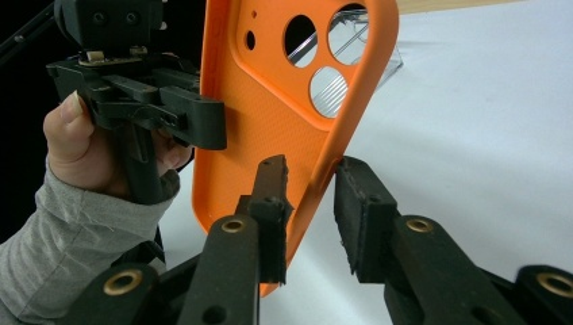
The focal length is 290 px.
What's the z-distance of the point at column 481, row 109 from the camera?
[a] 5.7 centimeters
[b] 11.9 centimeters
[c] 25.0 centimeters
c
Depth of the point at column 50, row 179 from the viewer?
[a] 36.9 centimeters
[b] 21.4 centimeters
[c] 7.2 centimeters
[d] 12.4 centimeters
b
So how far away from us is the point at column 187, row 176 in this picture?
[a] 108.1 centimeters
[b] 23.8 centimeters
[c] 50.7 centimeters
c
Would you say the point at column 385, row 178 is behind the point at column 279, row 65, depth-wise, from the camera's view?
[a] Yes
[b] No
a
